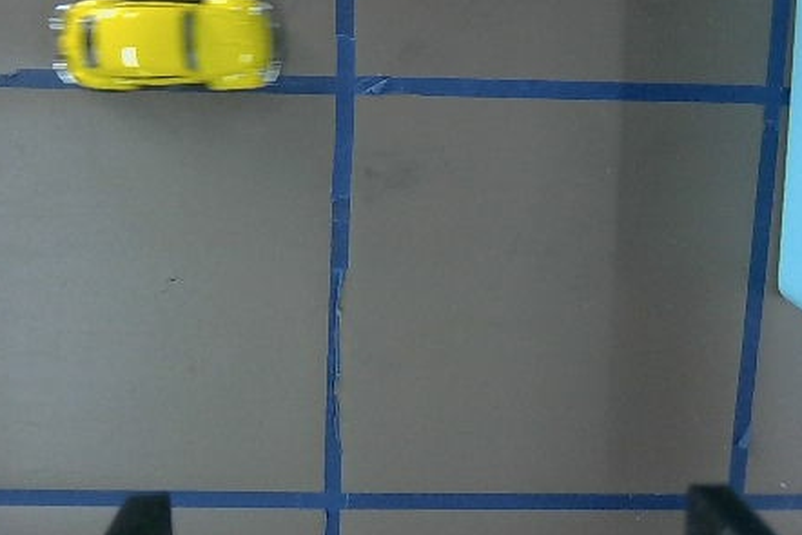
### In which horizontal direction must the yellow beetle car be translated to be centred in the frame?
right

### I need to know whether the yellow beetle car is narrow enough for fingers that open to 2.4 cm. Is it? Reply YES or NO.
NO

